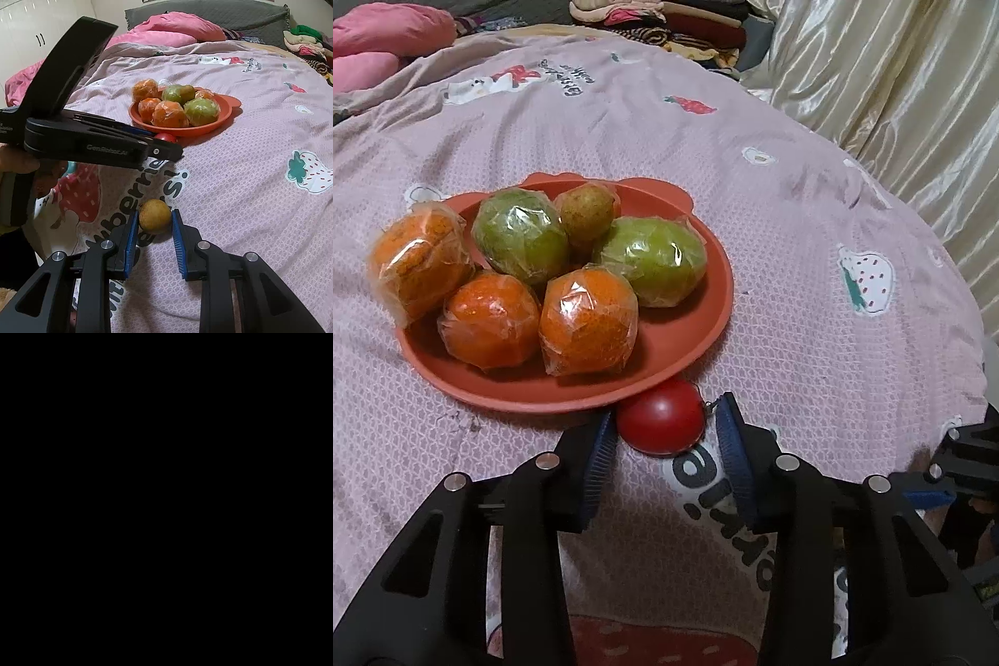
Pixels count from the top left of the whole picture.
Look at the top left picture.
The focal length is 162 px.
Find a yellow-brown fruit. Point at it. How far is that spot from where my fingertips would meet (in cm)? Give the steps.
Where the fingertips would meet: at (155, 218), depth ~ 12.9 cm
Yellow-brown fruit: at (155, 216), depth ~ 11.1 cm
Ahead = object depth - fingertip depth = 11.1 - 12.9 = -1.8 cm
Right of the fingertips ~ 0.0 cm
Down from the fingertips ~ -0.7 cm
Straight-line distance = sqrt(ahead**2 + right**2 + down**2) = sqrt((-1.8)**2 + 0.0**2 + (-0.7)**2) = 1.9 cm
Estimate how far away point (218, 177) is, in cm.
14.0
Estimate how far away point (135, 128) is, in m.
0.180
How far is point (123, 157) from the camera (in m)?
0.102
